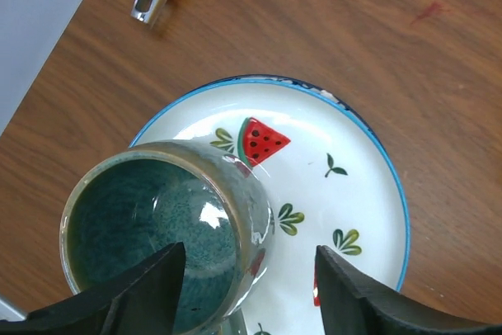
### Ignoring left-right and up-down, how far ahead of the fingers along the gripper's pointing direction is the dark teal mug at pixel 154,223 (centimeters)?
The dark teal mug at pixel 154,223: 4.6 centimeters.

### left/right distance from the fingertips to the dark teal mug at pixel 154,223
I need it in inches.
Close to 2.5 inches to the left.

